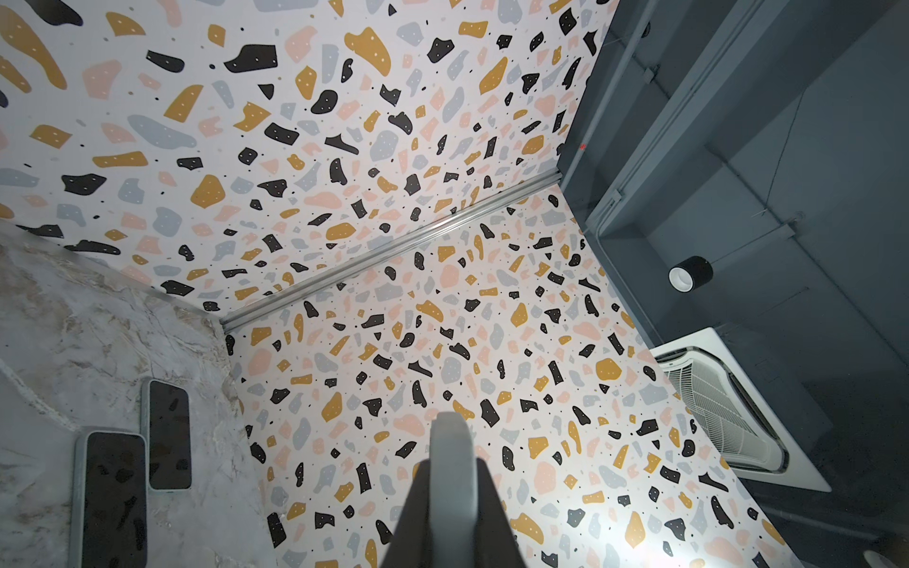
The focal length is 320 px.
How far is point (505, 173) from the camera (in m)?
0.83
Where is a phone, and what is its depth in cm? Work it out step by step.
Position in the image: (165, 399)
Opposite edges: (163, 382), (168, 491)
Apparent size = sqrt((168 - 163)^2 + (491 - 382)^2) = 109 px
Actual size: about 14.8 cm
Distance = focal length * actual size / apparent size = 320 * 14.8 / 109 = 43.4 cm
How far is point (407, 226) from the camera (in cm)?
81.5
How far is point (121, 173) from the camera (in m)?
0.41
